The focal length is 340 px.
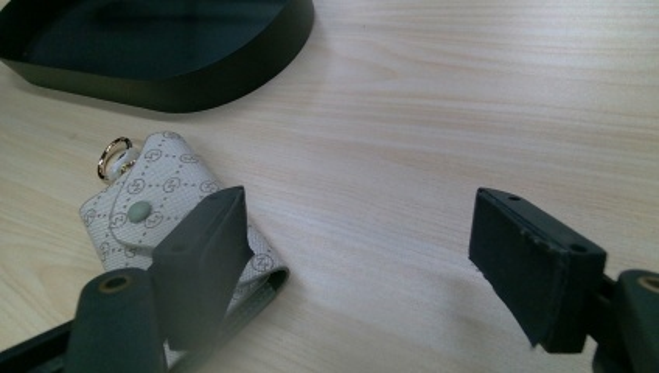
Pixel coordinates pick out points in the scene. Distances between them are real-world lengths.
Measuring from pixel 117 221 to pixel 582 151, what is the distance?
0.20 meters

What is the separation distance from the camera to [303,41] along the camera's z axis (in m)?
0.22

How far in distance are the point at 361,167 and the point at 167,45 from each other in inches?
7.62

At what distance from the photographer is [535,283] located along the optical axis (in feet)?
0.24

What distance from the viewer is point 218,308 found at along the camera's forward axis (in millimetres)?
76

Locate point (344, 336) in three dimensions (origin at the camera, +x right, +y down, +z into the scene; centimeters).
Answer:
(0.6, 5.7, 12.9)

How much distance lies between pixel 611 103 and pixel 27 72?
14.89 inches

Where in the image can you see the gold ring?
(114, 157)

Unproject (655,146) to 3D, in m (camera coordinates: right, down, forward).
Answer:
(0.135, -0.017, 0.139)

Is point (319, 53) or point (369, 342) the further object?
point (319, 53)

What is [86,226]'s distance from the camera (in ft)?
0.53

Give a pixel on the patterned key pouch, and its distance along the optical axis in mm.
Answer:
(167, 213), 145 mm

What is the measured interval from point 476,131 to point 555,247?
0.345 feet

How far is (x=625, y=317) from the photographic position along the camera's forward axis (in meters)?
0.06

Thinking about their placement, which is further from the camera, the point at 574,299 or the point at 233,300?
the point at 233,300

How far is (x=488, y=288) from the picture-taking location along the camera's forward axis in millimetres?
127

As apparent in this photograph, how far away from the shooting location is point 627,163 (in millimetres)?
138

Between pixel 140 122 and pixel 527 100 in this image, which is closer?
pixel 527 100

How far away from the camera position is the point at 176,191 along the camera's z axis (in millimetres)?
151
